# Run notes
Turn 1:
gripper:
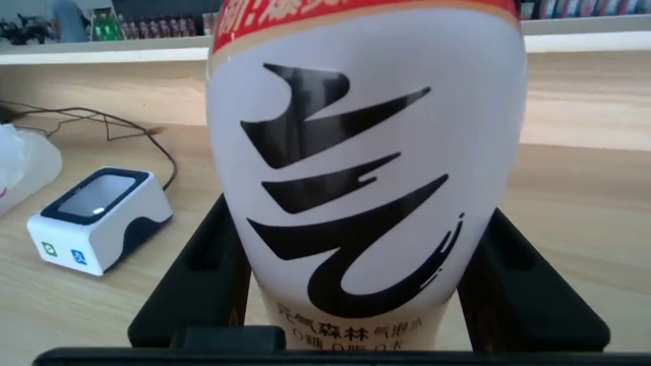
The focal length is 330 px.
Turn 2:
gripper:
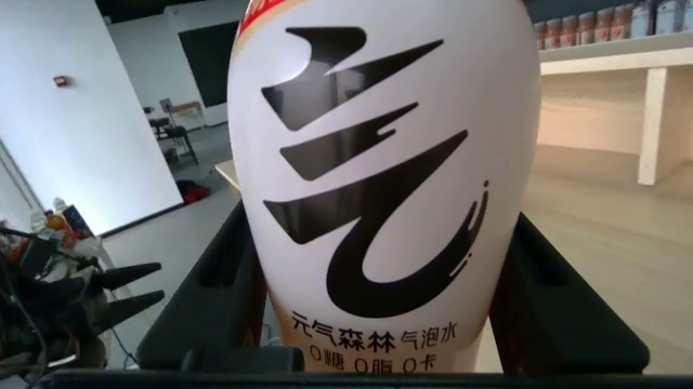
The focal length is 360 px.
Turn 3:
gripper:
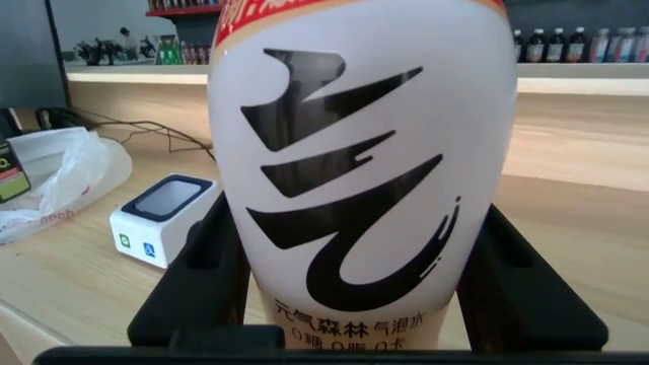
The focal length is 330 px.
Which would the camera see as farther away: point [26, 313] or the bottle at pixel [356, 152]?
point [26, 313]
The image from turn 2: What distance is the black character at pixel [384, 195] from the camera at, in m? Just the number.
0.064
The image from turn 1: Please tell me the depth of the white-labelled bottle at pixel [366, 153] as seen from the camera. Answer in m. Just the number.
0.062
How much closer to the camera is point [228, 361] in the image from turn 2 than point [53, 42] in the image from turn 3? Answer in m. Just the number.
0.628
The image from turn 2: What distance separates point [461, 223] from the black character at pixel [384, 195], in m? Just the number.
0.017
